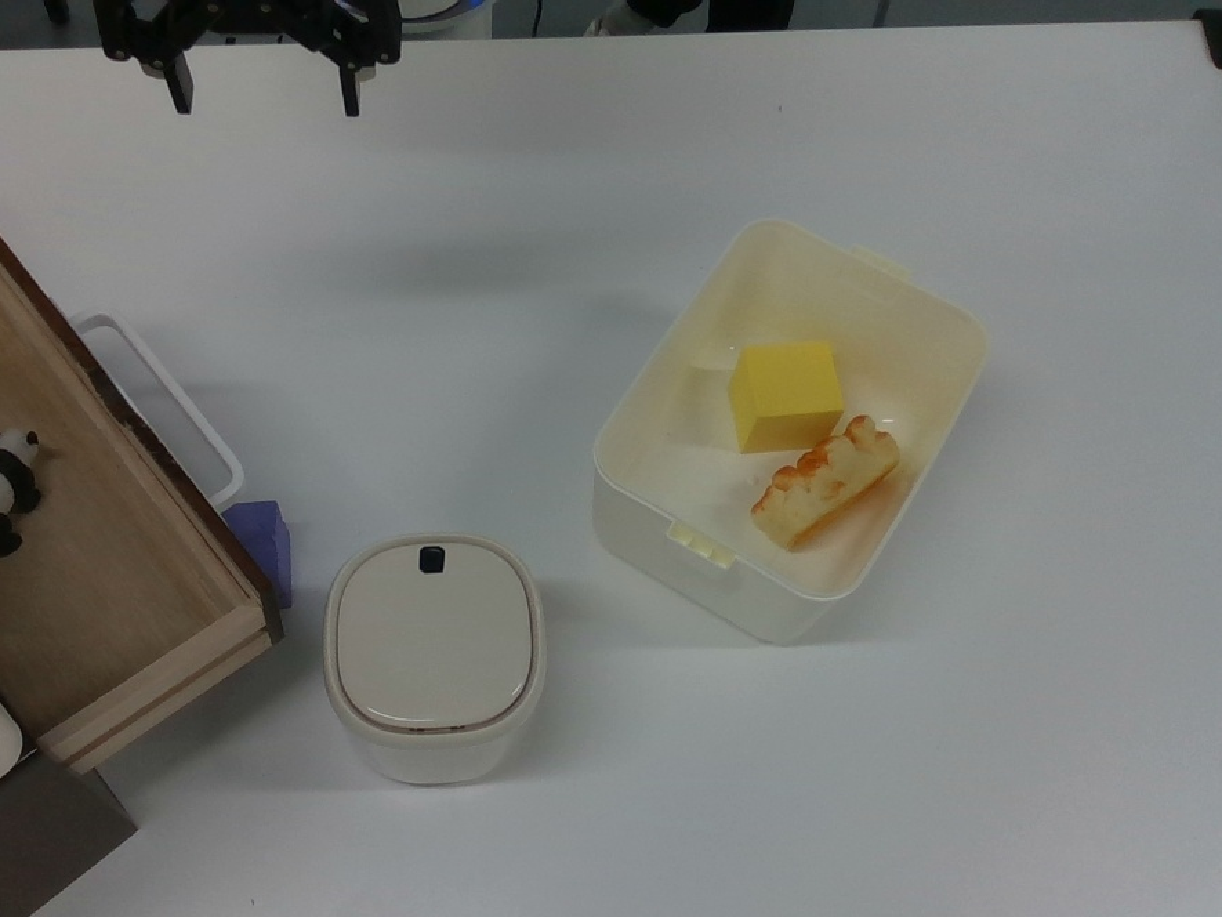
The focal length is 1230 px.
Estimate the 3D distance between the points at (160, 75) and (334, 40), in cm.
10.2
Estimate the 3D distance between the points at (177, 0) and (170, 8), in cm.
2.6
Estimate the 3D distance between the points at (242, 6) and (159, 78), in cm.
8.0
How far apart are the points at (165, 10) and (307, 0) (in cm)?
8.5
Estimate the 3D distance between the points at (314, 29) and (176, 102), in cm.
10.3
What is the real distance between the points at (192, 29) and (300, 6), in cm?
5.5
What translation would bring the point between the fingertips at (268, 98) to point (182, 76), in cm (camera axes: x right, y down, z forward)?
-4.3, -0.6, -1.8
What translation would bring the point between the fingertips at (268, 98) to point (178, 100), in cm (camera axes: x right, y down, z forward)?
-4.6, 0.6, -1.6
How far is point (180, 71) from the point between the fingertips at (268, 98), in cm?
4.9
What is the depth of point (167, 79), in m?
0.651
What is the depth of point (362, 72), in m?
0.652
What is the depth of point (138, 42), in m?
0.631
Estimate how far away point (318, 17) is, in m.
0.625
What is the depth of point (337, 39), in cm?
62.4
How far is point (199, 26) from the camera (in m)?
0.607
